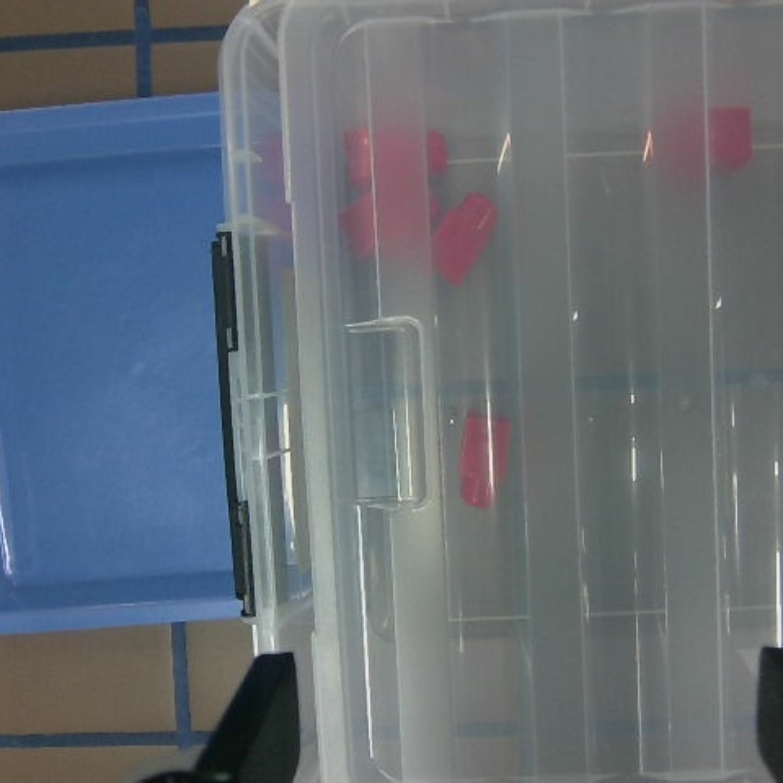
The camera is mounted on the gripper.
Do I correct left or right to get aligned with the black latch at pixel [232, 423]? Answer in JSON.
Answer:
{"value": "left"}
What is the depth value of the black latch at pixel [232, 423]? Measure in centimetres. Answer in JSON.
Answer:
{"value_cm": 32.4}
